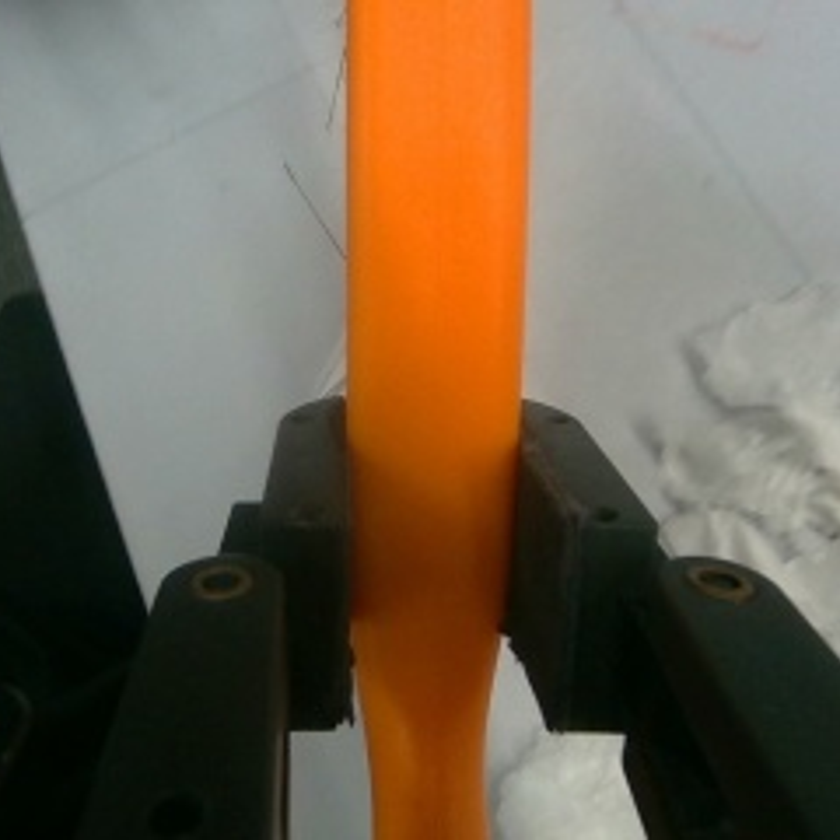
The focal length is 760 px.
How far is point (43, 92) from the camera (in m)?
0.258
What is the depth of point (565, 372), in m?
0.205
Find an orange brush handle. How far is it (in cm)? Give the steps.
Pixel: (435, 50)
Opposite edges: (348, 419), (516, 420)
Size in pixels = √((516 - 348)² + (420 - 419)²) = 168 px
Real size ≈ 2.0 cm
Distance from the camera = focal length · real size / size in pixels = 760 · 2.0 / 168 = 9.0 cm
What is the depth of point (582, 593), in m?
0.076
